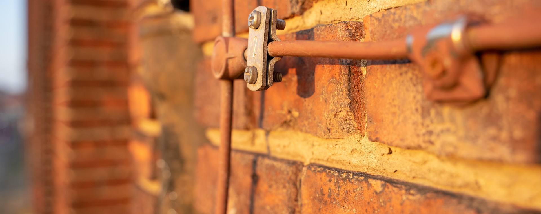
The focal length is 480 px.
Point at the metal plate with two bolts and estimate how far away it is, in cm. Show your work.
Pixel: (260, 49)
Opposite edges: (259, 90), (265, 7)
Span in pixels = √((265 − 259)² + (90 − 7)²) = 83 px
True span ≈ 6.0 cm
Depth = focal length × true span / span in pixels = 480 × 6.0 / 83 = 34.7 cm
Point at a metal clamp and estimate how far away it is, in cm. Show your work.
Pixel: (451, 62)
Opposite edges: (421, 29), (482, 96)
Span in pixels = √((482 − 421)² + (96 − 29)²) = 91 px
True span ≈ 4.8 cm
Depth = focal length × true span / span in pixels = 480 × 4.8 / 91 = 25.3 cm
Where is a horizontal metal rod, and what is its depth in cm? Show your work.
Pixel: (338, 49)
Opposite edges: (267, 48), (405, 49)
Span in pixels = √((405 − 267)² + (49 − 48)²) = 138 px
True span ≈ 8.3 cm
Depth = focal length × true span / span in pixels = 480 × 8.3 / 138 = 28.9 cm
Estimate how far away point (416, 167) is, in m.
0.318
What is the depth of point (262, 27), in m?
0.343
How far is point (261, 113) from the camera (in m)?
0.435
